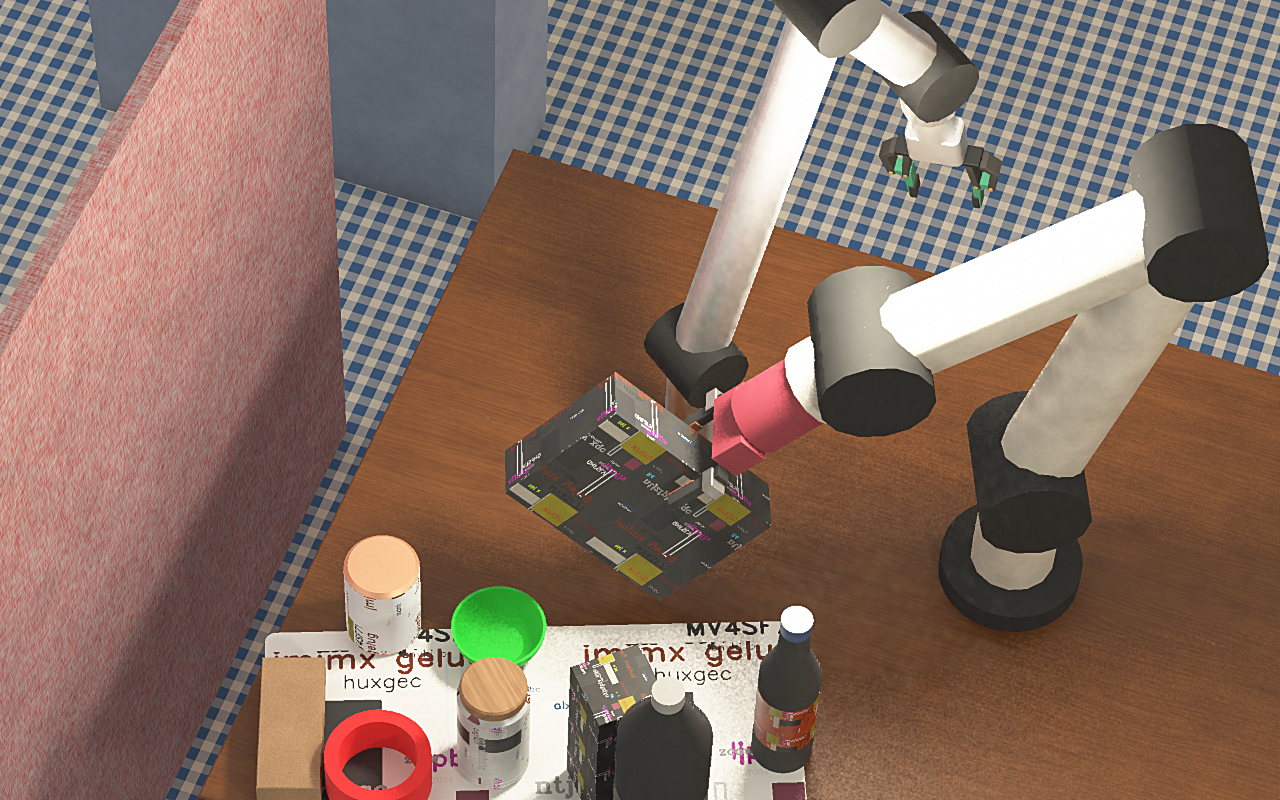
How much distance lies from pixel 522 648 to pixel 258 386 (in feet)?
2.134

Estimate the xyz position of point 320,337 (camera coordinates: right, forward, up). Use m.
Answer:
(-0.375, 4.553, 0.073)

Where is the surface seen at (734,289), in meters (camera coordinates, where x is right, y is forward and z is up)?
(0.091, 3.757, 0.107)

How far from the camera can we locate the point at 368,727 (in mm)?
3748

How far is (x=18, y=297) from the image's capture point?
3.535 metres

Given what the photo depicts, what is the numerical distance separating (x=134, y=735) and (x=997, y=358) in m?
1.042

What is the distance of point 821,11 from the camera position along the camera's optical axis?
348.9 centimetres

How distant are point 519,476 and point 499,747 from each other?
25.9 cm

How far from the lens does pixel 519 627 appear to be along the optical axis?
3860mm

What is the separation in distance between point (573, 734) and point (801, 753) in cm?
23.0

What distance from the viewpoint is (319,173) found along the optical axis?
4.339 metres

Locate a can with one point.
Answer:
(382, 594)

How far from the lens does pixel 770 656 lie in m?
3.664

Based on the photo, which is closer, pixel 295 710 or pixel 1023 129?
pixel 295 710

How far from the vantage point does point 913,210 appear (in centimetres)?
504.1

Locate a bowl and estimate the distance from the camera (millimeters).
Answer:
[499,625], 3863 millimeters

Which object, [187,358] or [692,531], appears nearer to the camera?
[692,531]

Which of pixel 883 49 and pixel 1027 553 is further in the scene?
pixel 1027 553

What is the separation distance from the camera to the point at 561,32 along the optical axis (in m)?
5.199
